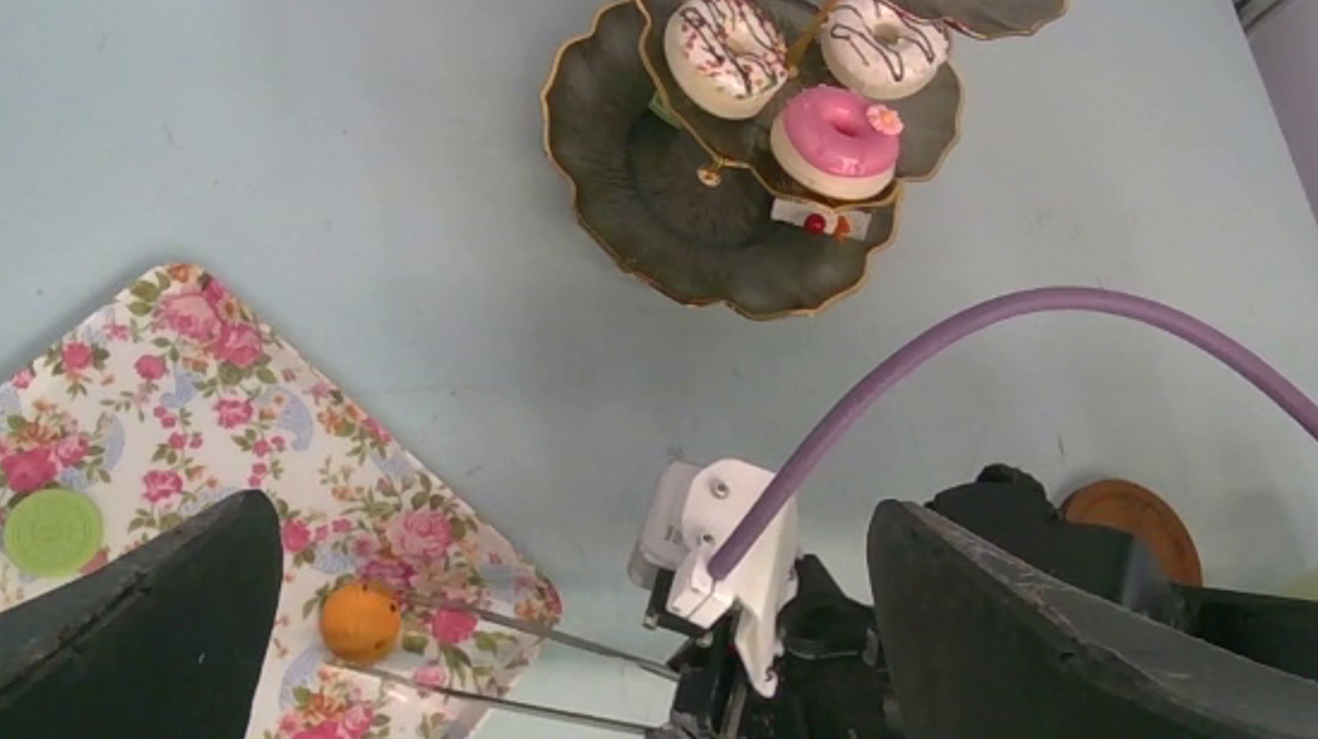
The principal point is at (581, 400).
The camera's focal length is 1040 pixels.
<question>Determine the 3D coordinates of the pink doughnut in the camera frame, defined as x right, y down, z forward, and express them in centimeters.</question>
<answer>(13.6, -14.4, 54.4)</answer>
